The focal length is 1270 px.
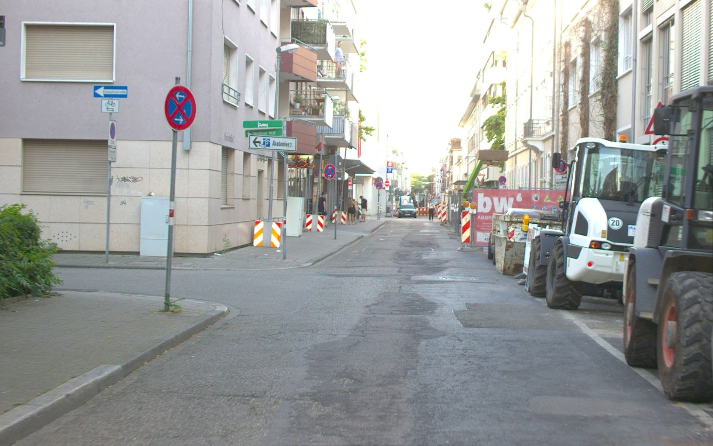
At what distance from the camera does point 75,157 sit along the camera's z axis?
3107 cm

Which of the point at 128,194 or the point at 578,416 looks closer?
the point at 578,416

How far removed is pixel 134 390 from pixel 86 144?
21712 millimetres

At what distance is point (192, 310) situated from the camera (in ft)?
51.6

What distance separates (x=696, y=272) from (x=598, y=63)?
41.2m

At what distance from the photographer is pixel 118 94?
28722 mm

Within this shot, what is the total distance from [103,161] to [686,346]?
75.4 feet

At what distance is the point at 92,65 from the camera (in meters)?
31.0

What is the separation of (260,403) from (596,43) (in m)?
42.6

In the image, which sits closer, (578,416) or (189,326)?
(578,416)

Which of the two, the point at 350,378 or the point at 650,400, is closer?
the point at 650,400

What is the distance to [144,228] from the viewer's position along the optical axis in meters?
30.8

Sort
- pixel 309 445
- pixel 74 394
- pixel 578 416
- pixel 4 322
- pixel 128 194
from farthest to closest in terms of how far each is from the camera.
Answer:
pixel 128 194, pixel 4 322, pixel 74 394, pixel 578 416, pixel 309 445

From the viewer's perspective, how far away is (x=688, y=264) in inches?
397

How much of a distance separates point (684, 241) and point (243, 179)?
24.3 m

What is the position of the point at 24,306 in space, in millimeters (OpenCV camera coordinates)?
(-3958, 1044, 15289)

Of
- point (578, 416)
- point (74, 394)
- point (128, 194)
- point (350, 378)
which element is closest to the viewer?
point (578, 416)

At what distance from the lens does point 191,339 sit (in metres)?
13.6

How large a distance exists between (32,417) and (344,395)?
2304 millimetres

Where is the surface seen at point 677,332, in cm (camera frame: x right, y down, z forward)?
(255, 89, 1002)

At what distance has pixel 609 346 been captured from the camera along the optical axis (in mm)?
13079

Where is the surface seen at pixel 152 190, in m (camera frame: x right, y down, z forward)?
(-4.84, -0.66, 30.56)

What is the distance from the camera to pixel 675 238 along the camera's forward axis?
38.6ft
